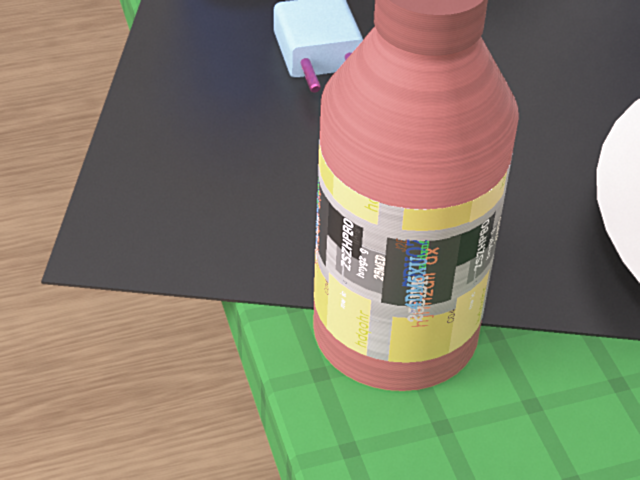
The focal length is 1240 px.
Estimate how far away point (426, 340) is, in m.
0.393
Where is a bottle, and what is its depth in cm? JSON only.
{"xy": [410, 194], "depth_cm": 34.7}
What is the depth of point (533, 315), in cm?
43.5
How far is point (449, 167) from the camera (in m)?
0.341
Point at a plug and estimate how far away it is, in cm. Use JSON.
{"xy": [315, 37], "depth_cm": 51.7}
